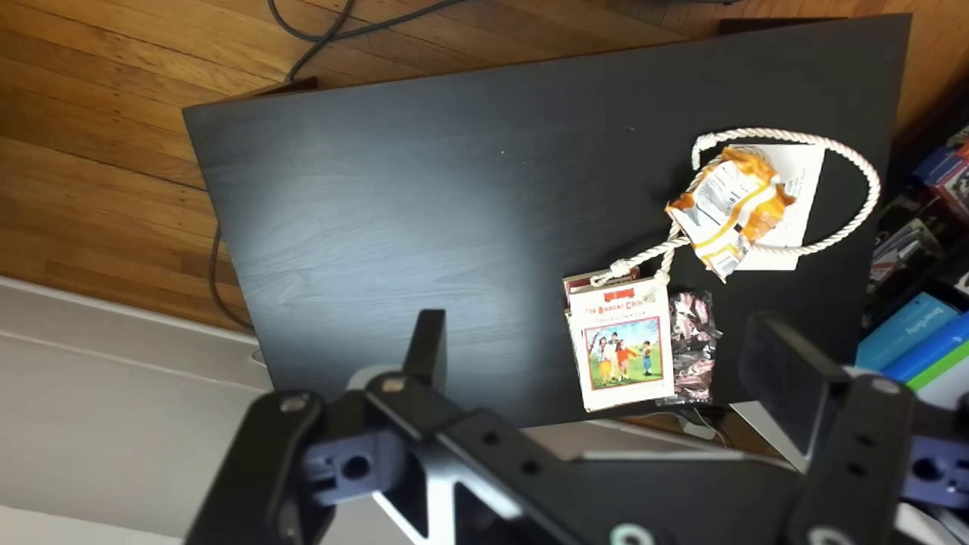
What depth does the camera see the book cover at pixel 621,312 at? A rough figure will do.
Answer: It's about 77 cm away.
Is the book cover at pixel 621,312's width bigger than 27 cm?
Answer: No.
